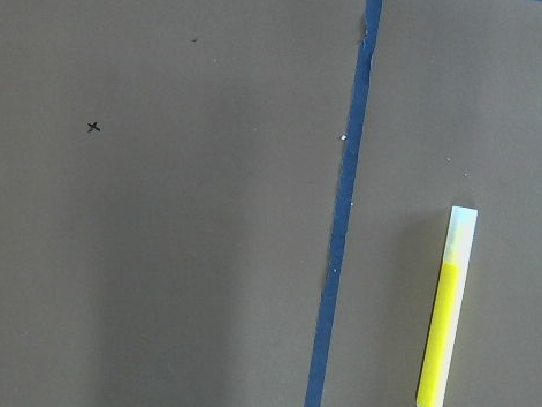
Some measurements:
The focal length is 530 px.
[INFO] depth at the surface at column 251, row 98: 339 millimeters
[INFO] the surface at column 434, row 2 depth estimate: 329 millimeters
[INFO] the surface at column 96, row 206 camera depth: 348 millimeters
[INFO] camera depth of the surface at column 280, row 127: 339 millimeters
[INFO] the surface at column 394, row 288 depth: 341 millimeters
